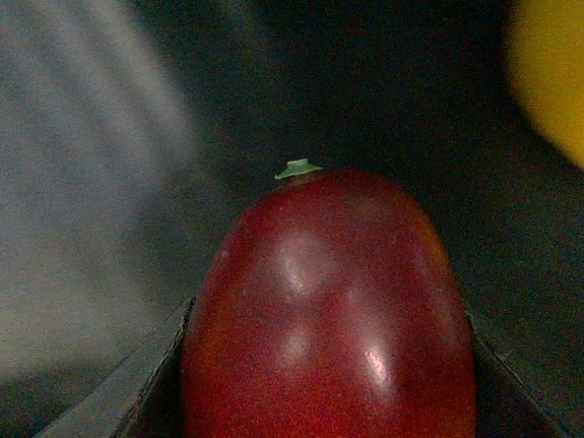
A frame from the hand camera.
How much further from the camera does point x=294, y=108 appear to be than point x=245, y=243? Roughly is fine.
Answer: 6 centimeters farther.
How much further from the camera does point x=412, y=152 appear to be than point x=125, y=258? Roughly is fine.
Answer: 3 centimeters farther.
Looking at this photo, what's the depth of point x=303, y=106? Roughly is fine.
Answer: Roughly 14 centimeters.
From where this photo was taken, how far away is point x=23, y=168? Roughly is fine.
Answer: Point x=23, y=168 sits about 11 centimeters away.
